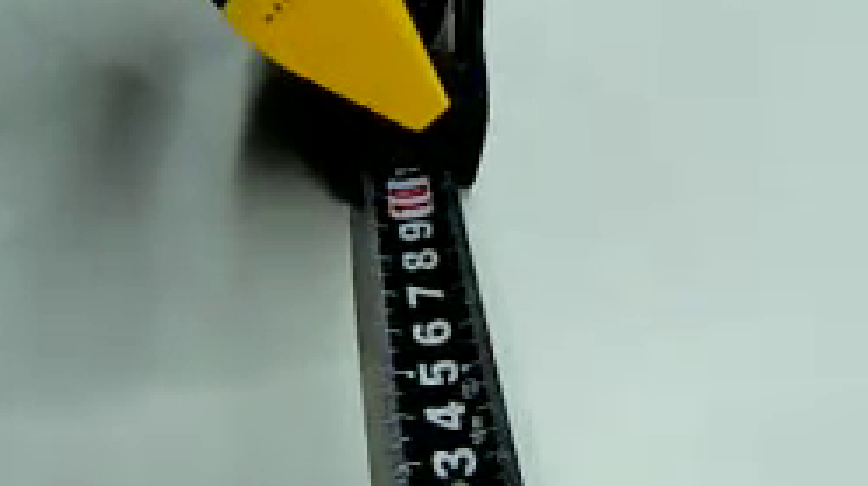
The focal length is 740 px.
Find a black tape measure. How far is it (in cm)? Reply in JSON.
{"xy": [446, 452], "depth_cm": 12.8}
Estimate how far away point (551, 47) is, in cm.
25.1
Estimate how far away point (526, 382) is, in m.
0.161
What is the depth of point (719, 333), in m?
0.171
